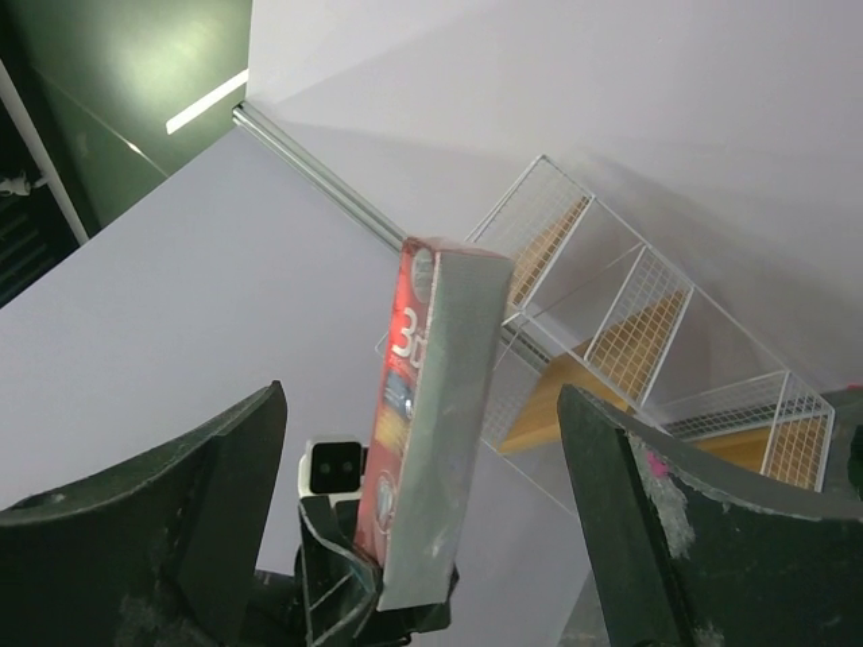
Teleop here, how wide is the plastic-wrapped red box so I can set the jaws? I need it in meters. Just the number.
0.058
